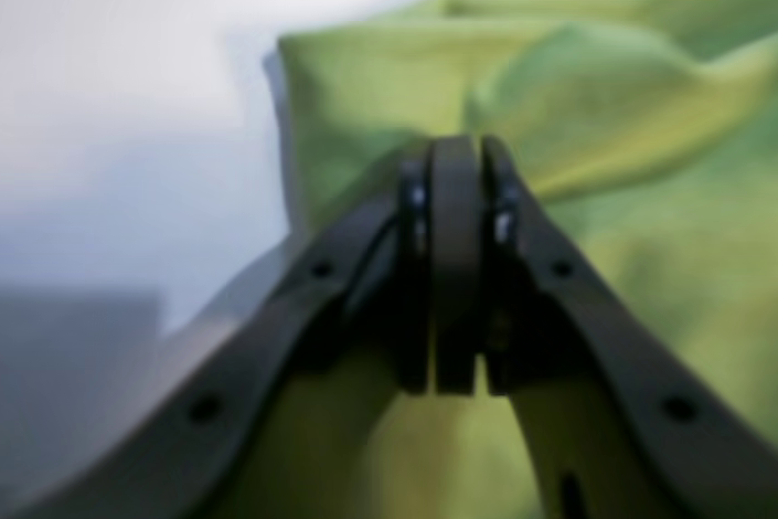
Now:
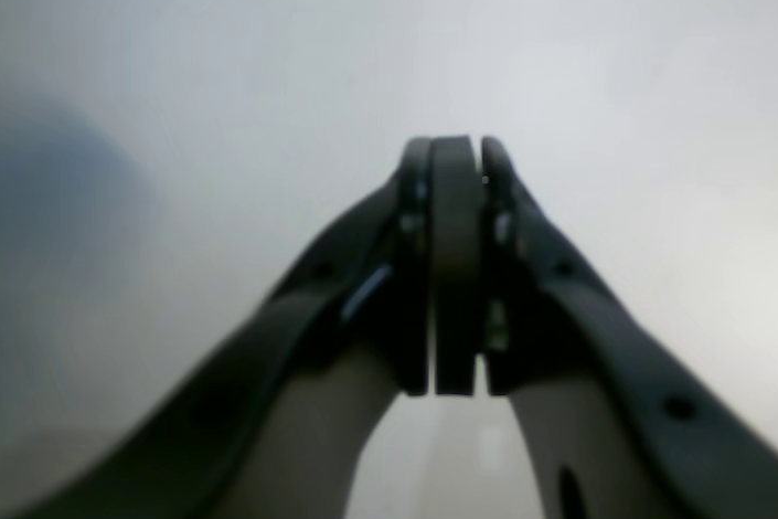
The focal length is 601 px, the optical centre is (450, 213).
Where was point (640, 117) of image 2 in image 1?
out of view
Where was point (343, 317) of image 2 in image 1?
on the gripper
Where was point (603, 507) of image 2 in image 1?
on the gripper
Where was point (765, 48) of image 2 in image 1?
hidden
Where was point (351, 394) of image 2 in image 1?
on the gripper
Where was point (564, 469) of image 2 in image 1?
on the gripper
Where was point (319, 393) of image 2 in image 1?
on the gripper
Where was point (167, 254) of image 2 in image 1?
out of view
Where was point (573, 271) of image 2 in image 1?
on the gripper
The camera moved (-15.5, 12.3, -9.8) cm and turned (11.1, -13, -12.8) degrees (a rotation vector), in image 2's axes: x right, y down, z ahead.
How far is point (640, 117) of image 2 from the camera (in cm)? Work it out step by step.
In image 1: out of view, so can't triangulate
Depth by eye ≈ 21.3 cm
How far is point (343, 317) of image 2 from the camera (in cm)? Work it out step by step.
In image 1: it moves with the camera, so can't triangulate
Depth by eye ≈ 8.0 cm
